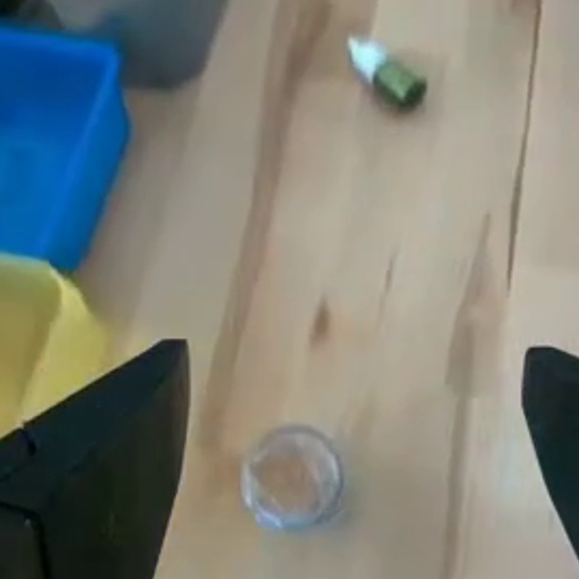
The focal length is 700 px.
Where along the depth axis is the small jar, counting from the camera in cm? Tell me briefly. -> It's 25.6 cm away.
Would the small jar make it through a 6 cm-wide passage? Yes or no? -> yes
